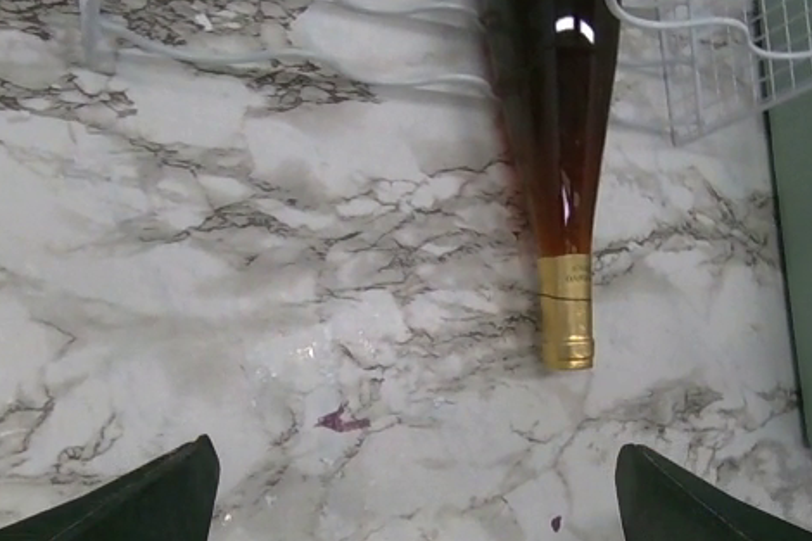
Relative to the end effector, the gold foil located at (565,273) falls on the right.
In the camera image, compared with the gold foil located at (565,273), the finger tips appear lower.
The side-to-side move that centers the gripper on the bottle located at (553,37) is 0.062 m right.
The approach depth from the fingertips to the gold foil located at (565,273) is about 0.194 m.
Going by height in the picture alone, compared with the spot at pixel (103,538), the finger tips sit higher.
